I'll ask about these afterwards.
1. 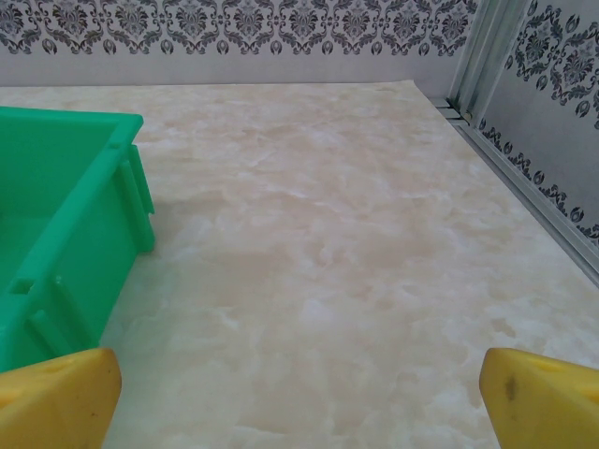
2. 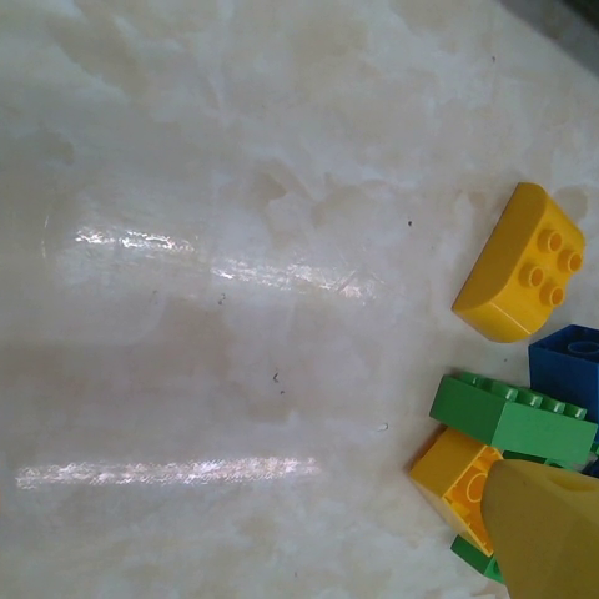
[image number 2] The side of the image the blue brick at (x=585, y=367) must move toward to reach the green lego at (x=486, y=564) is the left.
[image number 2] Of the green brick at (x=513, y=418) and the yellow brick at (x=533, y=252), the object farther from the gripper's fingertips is the yellow brick.
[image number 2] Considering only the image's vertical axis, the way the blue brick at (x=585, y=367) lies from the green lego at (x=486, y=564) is up.
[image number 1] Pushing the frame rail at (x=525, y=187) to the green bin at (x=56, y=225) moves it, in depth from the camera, closer
